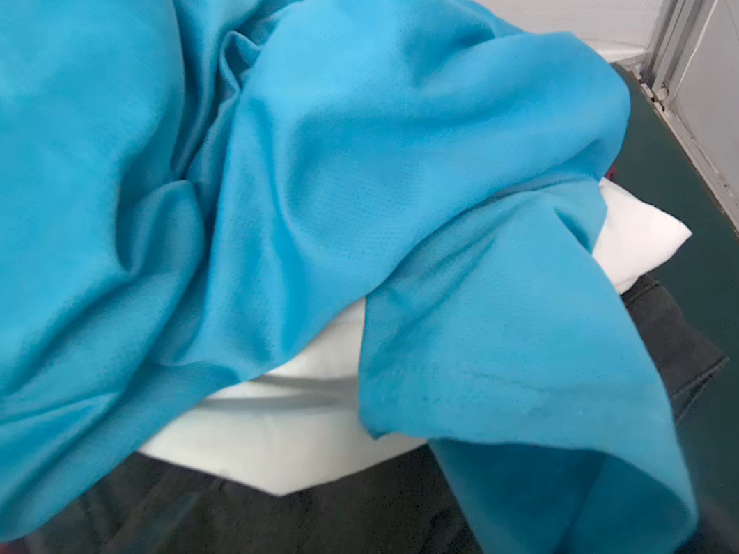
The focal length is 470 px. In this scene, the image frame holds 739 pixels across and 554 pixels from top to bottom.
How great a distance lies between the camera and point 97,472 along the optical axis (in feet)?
0.45

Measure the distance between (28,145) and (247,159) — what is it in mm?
52

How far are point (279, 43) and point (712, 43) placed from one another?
1.415 ft

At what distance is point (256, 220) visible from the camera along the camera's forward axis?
5.27 inches

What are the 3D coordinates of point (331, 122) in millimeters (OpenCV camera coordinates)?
(-9, -39, 126)

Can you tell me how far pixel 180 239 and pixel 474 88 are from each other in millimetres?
92

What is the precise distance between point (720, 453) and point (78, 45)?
30.7 centimetres

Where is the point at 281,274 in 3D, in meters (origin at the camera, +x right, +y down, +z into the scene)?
(-0.024, -0.001, 0.134)

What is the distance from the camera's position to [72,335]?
0.12 m

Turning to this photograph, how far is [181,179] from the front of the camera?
0.472 ft

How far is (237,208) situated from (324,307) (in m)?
0.04

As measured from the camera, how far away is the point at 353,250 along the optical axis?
12.8cm

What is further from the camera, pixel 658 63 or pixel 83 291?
pixel 658 63

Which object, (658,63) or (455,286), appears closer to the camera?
(455,286)

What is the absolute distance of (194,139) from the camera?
0.15 m

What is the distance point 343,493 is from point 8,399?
97 millimetres

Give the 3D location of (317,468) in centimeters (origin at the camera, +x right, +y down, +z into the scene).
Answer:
(-1.5, 5.5, 14.9)

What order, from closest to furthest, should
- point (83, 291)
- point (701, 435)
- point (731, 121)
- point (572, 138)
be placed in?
point (83, 291) < point (572, 138) < point (701, 435) < point (731, 121)

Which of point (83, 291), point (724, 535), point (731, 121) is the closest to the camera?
point (724, 535)

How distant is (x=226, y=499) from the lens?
16.1cm

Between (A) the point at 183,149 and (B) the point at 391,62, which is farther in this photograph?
(A) the point at 183,149

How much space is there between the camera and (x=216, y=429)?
0.482 ft

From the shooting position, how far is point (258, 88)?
133 mm
